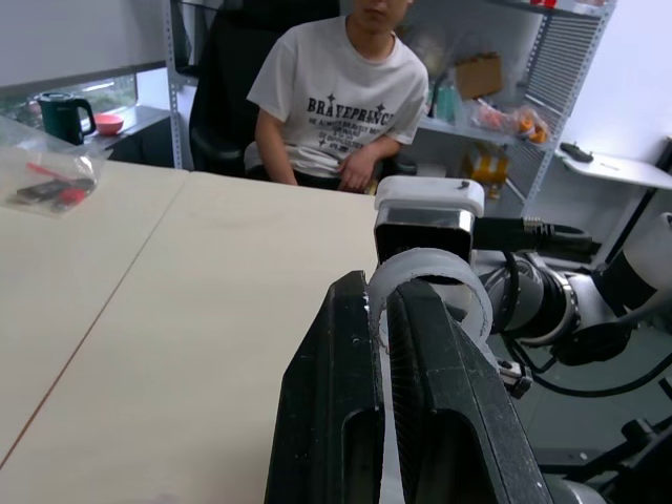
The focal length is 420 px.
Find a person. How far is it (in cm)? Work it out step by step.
Location: (348, 93)
Edges: (248, 96), (426, 96)
Size in the image = 426 - 248 = 178 px
True size ≈ 49.1 cm
Distance from the camera = focal length × true size / size in the image = 420 × 49.1 / 178 = 115.9 cm
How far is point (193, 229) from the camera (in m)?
0.543
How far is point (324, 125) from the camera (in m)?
1.123
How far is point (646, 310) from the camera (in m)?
0.314
